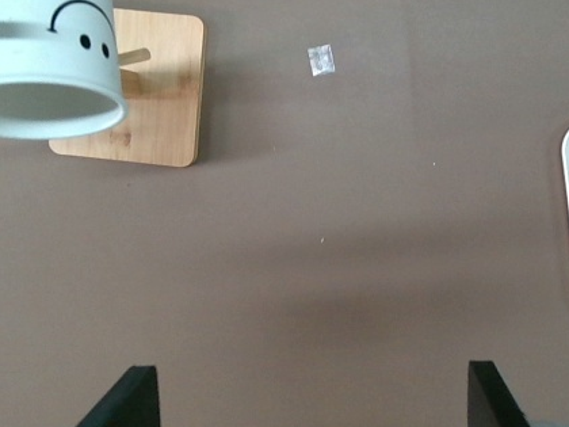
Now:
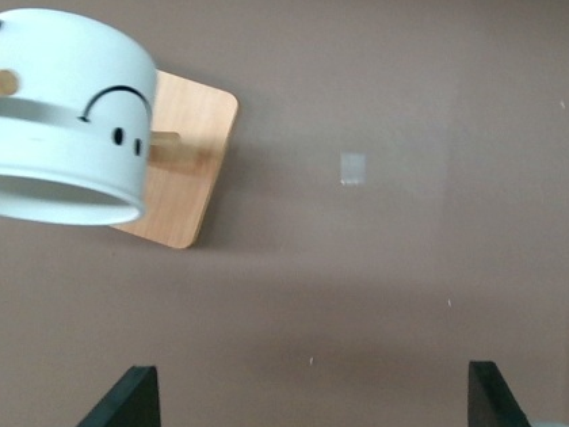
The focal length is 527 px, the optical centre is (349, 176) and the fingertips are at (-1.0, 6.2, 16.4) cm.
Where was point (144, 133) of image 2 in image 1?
[109, 40]
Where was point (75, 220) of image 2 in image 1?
[73, 131]
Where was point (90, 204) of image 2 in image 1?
[82, 116]
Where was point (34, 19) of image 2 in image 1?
out of view
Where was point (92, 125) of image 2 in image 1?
[60, 34]
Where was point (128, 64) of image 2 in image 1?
out of view
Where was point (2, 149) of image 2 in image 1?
out of view
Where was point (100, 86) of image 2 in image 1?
[59, 1]
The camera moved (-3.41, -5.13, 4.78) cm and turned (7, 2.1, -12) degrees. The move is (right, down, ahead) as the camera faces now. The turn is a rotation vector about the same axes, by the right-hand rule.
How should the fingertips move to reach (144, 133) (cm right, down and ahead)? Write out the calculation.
In image 1: (109, 40)
Lens distortion: small
Corrected for the turn = (109, 40) rotated by (-7, -2.1, 12) degrees = (120, 57)
Shift in y = 57 − 133 = -76 px
Pixels from centre = 57 − 176 = -119 px
Depth = (focal length × move down − pixels from centre × move ahead) ÷ shift = (527 × (-5.13) − (-119) × 4.78) ÷ (-76) = (-2703.51 − (-568.82)) ÷ (-76) = -2134.69 ÷ (-76) = 28.1 cm
Right of the camera = (x − centre x) × depth ÷ focal length = (144 − 349) × 28.1 ÷ 527 = -10.9 cm
Down from the camera = (y − centre y) × depth ÷ focal length = (133 − 176) × 28.1 ÷ 527 = -2.3 cm
Offset = (right, down, depth) − fingertips = (-10.9, -2.3, 28.1) − (-1.0, 6.2, 16.4) = (-9.9, -8.5, 11.7) cm
Between the fingers? no
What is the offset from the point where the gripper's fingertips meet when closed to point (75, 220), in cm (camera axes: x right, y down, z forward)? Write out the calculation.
In image 1: (73, 131)
Lens distortion: small
Corrected for the turn = (73, 131) rotated by (-7, -2.1, 12) degrees = (60, 136)
Shift in y = 136 − 220 = -84 px
Pixels from centre = 136 − 176 = -40 px
Depth = (focal length × move down − pixels from centre × move ahead) ÷ shift = (527 × (-5.13) − (-40) × 4.78) ÷ (-84) = (-2703.51 − (-191.2)) ÷ (-84) = -2512.31 ÷ (-84) = 29.9 cm
Right of the camera ≈ -15.7 cm
Down from the camera ≈ 2.5 cm
Offset = (right, down, depth) − fingertips = (-15.7, 2.5, 29.9) − (-1.0, 6.2, 16.4) = (-14.7, -3.7, 13.5) cm
Between the fingers? no
